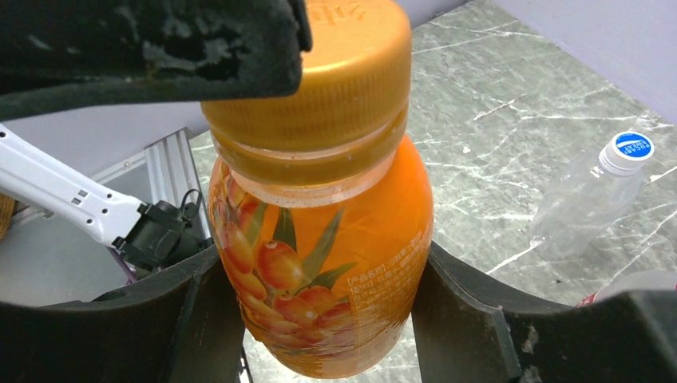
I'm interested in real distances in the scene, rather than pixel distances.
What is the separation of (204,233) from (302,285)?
0.550 metres

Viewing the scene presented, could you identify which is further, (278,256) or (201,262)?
(201,262)

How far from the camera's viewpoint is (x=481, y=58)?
25.87 inches

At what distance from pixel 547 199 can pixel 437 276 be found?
0.358 m

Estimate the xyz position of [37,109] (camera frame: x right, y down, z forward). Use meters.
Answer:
(-0.043, -0.011, 0.048)

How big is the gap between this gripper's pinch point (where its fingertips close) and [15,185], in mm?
389

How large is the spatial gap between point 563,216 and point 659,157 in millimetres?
255

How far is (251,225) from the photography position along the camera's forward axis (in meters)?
0.075

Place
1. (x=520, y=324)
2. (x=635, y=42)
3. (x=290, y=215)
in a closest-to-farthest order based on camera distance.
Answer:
(x=520, y=324) < (x=290, y=215) < (x=635, y=42)

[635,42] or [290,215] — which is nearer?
[290,215]

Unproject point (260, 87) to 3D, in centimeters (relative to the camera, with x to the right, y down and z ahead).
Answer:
(-1.1, -1.3, 4.3)

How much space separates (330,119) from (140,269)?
1.783 feet

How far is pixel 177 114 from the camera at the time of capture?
69.6 centimetres

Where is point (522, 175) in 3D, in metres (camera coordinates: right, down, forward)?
(0.268, -0.022, 0.519)

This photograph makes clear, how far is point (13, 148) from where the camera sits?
0.350 m

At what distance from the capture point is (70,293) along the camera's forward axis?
0.575 meters

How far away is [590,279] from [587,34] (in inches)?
16.29

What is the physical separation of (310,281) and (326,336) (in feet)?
0.080

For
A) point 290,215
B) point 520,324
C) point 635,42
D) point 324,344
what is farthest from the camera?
point 635,42

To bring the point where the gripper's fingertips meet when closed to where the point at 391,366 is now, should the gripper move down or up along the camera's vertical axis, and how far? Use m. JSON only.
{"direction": "down", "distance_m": 0.200}

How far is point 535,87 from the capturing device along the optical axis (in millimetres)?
597

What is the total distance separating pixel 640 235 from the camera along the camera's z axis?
17.44 inches

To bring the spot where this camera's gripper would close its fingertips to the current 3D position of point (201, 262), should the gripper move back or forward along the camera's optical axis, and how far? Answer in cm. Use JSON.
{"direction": "back", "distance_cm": 4.9}

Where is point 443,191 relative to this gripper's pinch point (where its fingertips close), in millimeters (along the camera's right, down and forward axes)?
(158, -17, 384)

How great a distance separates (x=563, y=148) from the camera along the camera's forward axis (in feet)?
1.730

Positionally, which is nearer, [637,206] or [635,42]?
[637,206]

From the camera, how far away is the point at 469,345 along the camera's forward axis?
0.071 metres
